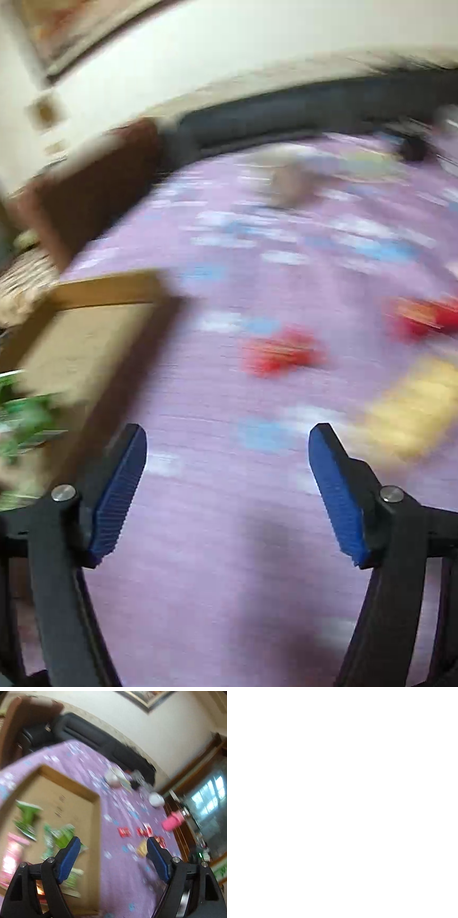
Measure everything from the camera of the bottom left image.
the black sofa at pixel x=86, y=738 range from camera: 123.3 cm.
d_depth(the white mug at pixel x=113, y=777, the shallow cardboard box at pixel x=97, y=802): 13.1 cm.
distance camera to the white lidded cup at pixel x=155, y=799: 67.2 cm.
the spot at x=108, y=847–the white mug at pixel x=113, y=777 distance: 28.4 cm.
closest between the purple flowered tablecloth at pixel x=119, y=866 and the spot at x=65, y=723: The purple flowered tablecloth at pixel x=119, y=866.
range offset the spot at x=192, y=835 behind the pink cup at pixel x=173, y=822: 34.4 cm.
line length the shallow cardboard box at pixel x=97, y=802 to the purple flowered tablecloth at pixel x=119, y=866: 18.4 cm.
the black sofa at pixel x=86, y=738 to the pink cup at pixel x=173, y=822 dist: 141.1 cm.
